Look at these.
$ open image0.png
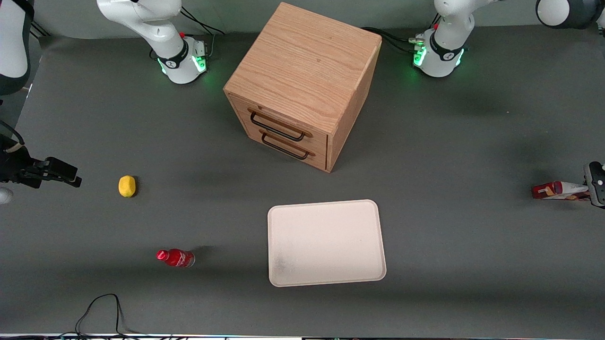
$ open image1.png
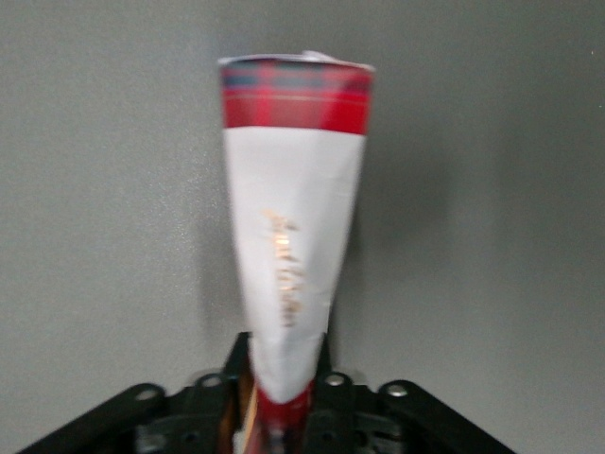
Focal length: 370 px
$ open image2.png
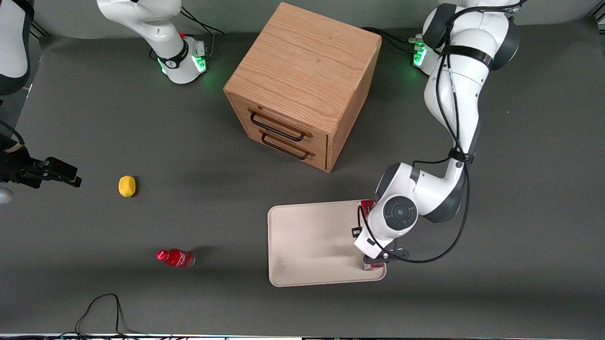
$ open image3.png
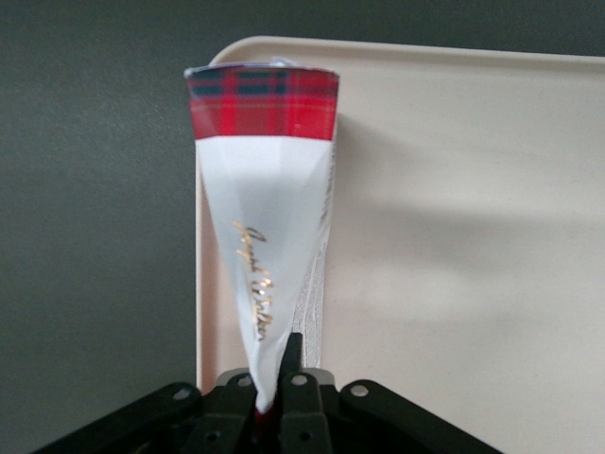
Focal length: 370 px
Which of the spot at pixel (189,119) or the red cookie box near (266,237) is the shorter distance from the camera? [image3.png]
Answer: the red cookie box near (266,237)
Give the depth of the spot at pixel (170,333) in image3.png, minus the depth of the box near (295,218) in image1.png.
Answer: 9.0 centimeters
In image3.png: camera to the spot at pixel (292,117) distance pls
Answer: 10.2 centimeters
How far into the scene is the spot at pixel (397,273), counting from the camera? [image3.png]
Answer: 21.4 centimeters
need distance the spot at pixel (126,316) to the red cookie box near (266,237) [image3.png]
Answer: 15.4 centimeters
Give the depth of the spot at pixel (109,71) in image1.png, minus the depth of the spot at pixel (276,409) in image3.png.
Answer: 6.7 centimeters
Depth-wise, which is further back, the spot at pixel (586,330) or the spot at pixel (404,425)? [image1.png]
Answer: the spot at pixel (586,330)
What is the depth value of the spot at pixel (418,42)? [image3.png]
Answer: 19.4 centimeters
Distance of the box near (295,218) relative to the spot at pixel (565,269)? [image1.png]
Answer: 20.1 centimeters
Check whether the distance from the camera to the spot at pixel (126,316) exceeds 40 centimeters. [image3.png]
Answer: no
